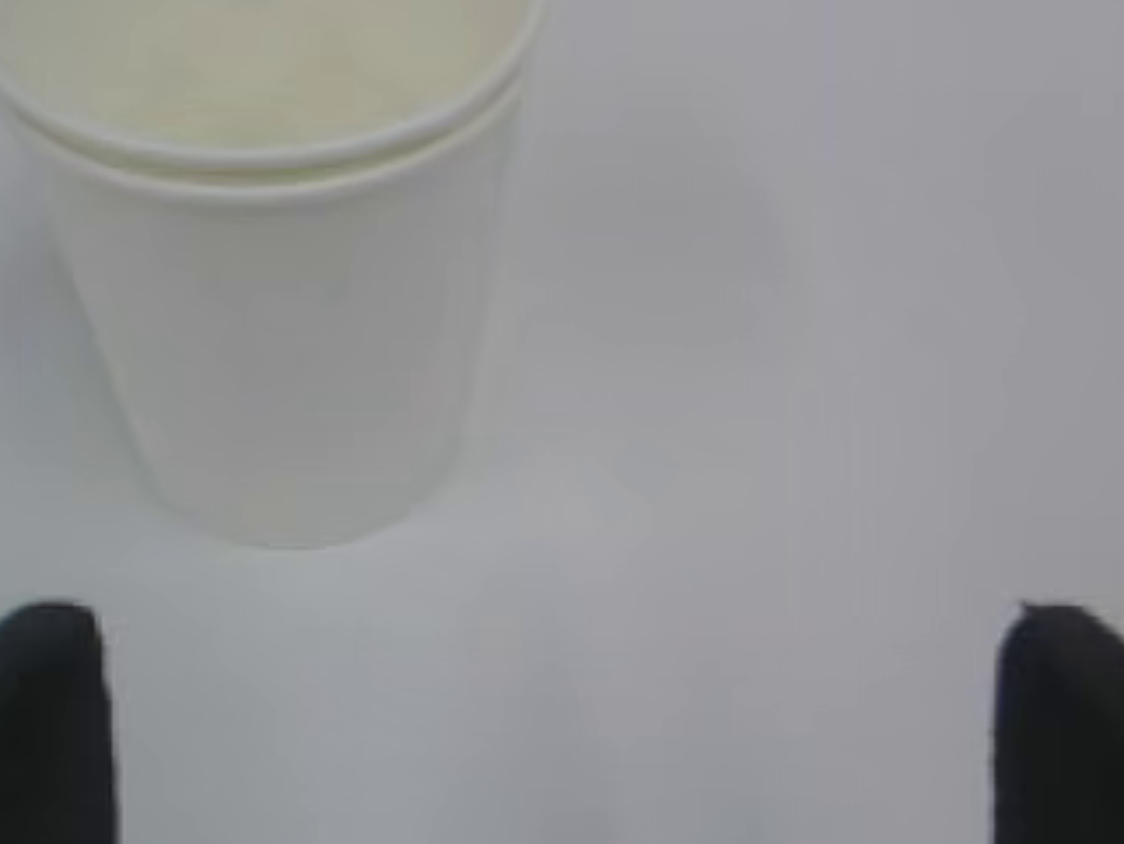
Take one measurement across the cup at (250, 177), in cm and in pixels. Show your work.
Actual size: about 6.7 cm
Endpoints: (16, 135), (495, 222)
Size in pixels = sqrt((495 - 16)^2 + (222 - 135)^2) = 487 px
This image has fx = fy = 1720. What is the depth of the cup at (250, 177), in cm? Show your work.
Distance = focal length * actual size / size in pixels = 1720 * 6.7 / 487 = 23.7 cm
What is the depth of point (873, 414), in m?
0.298
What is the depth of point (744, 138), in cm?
34.9
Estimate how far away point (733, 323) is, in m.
0.312
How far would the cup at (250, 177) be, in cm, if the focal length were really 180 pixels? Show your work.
Distance = focal length * actual size / size in pixels = 180 * 6.7 / 487 = 2.5 cm
